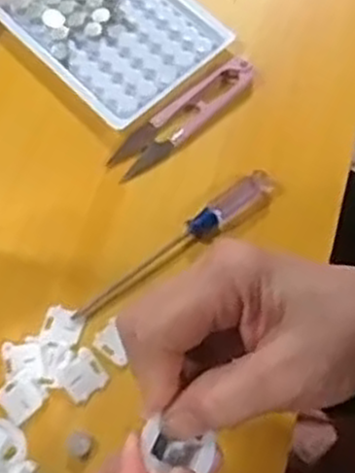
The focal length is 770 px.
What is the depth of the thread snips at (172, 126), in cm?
45.1
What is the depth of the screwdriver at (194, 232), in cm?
41.2
